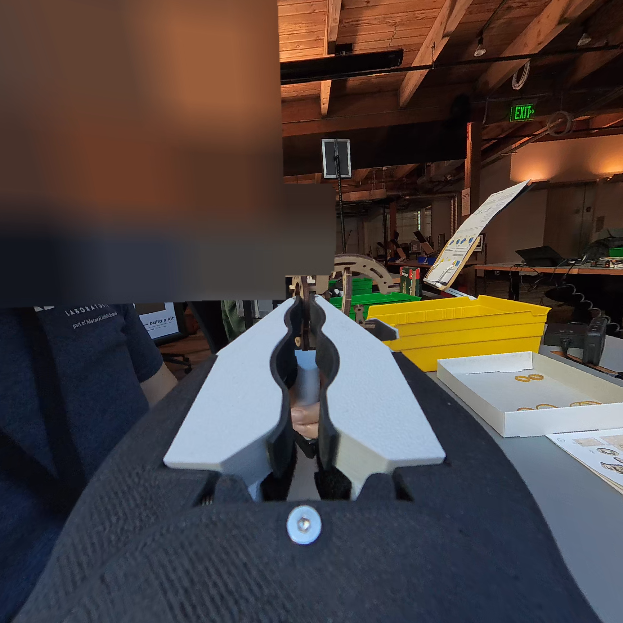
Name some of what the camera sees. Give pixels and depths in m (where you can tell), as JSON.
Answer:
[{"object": "white box", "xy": [524, 400], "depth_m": 0.418}, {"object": "yellow bin", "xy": [461, 325], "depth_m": 0.523}, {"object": "brown wooden model assembly", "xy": [304, 325]}]

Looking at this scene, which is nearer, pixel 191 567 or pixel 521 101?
pixel 191 567

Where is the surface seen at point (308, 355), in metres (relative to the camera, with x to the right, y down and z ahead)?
(-0.003, 0.026, 0.164)

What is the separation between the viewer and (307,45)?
142.20 inches

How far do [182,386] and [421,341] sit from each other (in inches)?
19.91

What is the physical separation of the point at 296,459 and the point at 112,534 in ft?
1.032

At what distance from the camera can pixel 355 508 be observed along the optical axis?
0.167 feet

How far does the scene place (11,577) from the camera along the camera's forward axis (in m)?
0.137

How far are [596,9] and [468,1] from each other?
1937 mm

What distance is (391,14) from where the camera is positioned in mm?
3289

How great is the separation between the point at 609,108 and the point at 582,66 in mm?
1089

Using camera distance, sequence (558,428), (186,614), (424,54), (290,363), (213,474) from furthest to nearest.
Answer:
(424,54) → (558,428) → (290,363) → (213,474) → (186,614)

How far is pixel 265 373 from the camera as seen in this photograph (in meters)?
0.087

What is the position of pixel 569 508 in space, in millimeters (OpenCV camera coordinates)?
(220, 170, 243)

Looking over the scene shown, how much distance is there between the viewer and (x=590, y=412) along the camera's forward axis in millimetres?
334

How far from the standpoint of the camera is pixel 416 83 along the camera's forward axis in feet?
13.435

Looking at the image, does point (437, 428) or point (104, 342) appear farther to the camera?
point (104, 342)

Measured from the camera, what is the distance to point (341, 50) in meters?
3.480
